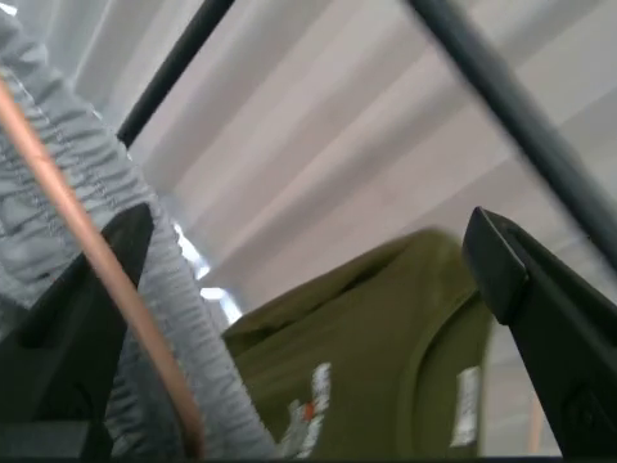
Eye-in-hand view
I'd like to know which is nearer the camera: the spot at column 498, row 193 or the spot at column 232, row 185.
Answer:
The spot at column 498, row 193 is closest.
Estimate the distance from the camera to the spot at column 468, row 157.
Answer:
Roughly 96.7 cm from the viewpoint.
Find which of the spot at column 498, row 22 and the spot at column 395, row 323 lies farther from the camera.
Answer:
That would be the spot at column 498, row 22.
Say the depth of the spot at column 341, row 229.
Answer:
It's about 117.1 cm away.
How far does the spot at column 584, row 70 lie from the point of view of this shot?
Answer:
Estimated at 81.7 cm.
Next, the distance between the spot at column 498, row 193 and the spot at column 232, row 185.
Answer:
Straight line: 77.0 cm.
